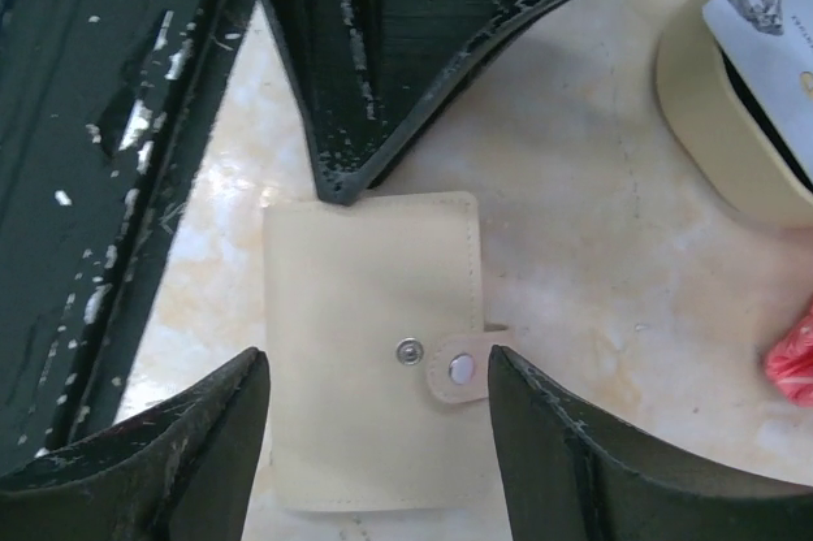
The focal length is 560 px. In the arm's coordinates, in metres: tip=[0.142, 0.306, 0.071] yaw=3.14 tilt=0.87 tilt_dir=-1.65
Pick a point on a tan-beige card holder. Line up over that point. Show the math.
Tan-beige card holder: at (379, 341)
Where the gripper would land: (368, 342)
Offset right in the image ≈ 0.004 m
Offset up in the image ≈ 0.001 m
Image right, in the arm's axes = (cos(yaw), sin(yaw)) = (cos(3.14), sin(3.14)) = (-1.000, 0.002)
Image up, in the arm's axes = (-sin(yaw), cos(yaw)) = (-0.002, -1.000)
Move = offset right · image right + offset up · image up = 0.004 · (-1.000, 0.002) + 0.001 · (-0.002, -1.000) = (-0.004, -0.001) m
Target = tip + move = (0.142, 0.306) + (-0.004, -0.001) = (0.138, 0.305) m
Length of the move = √((-0.004)² + (-0.001)²) = 0.004 m
Lined up to begin with (within 0.02 m)? 0.004 < 0.02, so yes
